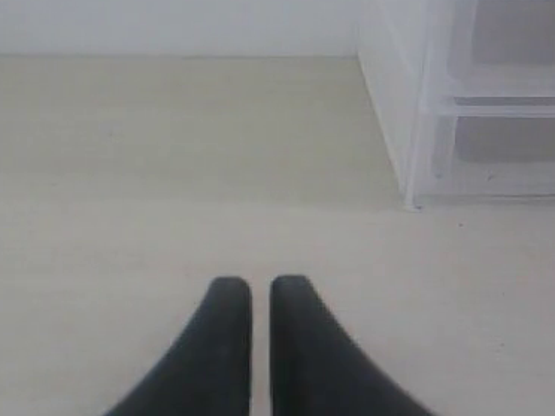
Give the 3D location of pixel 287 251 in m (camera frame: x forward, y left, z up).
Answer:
(0.441, -0.006, -0.026)

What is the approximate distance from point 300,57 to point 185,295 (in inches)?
13.25

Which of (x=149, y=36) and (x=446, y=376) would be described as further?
(x=149, y=36)

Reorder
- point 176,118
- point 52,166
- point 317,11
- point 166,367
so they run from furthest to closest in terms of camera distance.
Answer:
point 317,11
point 176,118
point 52,166
point 166,367

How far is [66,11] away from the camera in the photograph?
644mm

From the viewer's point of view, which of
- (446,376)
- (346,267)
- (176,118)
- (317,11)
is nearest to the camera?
(446,376)

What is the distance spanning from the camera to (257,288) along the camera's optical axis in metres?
0.11

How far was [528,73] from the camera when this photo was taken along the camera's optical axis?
444 mm

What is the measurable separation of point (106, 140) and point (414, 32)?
24.0cm

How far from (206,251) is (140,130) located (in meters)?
0.16

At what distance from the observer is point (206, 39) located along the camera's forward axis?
26.08 inches

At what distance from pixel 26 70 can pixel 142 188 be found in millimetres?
230

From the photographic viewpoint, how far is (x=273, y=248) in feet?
1.46

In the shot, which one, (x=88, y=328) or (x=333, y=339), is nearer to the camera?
(x=333, y=339)

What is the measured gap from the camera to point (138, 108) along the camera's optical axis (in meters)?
0.59

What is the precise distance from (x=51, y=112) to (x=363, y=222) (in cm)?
27.5

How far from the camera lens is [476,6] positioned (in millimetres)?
415

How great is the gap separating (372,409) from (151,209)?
1.340 feet

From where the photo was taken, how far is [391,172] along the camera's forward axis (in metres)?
0.52

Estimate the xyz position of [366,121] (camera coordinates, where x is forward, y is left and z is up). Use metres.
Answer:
(0.577, -0.070, 0.068)

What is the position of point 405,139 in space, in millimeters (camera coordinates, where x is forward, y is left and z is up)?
(475, -83, 45)

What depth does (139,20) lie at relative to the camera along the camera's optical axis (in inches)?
25.58

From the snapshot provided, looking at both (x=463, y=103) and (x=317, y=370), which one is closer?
(x=317, y=370)
